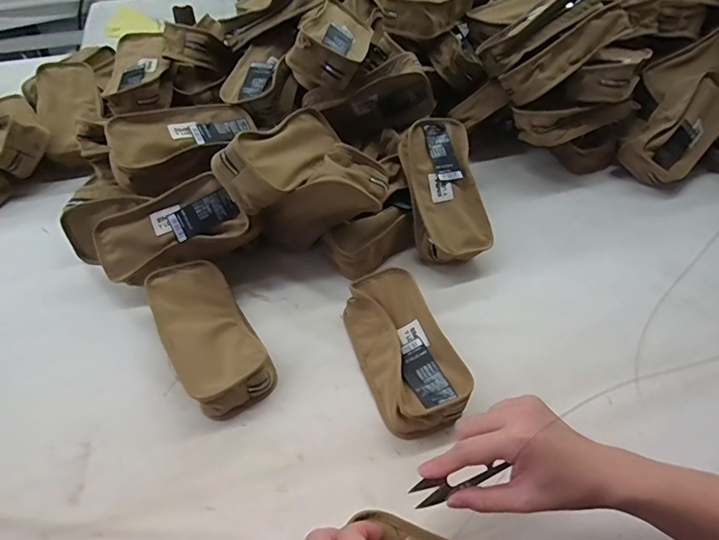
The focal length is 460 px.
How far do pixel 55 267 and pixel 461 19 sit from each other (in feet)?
2.47

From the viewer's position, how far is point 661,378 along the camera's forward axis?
0.51 meters

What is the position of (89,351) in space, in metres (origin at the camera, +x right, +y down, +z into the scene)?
(-0.310, 0.094, 0.533)

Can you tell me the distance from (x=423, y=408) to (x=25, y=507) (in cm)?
37.0

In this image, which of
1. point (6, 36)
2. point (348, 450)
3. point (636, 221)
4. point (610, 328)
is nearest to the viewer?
point (348, 450)

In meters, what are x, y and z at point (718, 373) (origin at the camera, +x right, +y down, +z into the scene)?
(0.398, 0.114, 0.513)

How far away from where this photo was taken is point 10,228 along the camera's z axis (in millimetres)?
670

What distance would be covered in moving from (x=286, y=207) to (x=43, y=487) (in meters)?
0.38

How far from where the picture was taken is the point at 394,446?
1.495 feet

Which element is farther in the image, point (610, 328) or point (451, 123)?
point (451, 123)

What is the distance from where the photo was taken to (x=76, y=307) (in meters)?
0.57

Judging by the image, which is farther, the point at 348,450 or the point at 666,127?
the point at 666,127

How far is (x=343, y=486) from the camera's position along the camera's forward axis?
434 mm

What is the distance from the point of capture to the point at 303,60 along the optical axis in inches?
23.91

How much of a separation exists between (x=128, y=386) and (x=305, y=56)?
454mm

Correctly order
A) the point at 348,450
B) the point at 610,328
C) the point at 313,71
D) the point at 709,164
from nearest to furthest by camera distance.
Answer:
the point at 348,450, the point at 610,328, the point at 313,71, the point at 709,164

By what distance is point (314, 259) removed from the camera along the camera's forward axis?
2.075ft

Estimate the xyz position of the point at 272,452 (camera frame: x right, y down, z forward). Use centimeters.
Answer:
(-8.5, 17.8, 45.2)

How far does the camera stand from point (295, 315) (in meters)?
0.57

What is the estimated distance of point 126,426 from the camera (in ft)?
1.56

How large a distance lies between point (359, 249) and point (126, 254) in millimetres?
281

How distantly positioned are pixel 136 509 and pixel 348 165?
0.40 meters

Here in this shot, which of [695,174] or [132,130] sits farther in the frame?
[695,174]
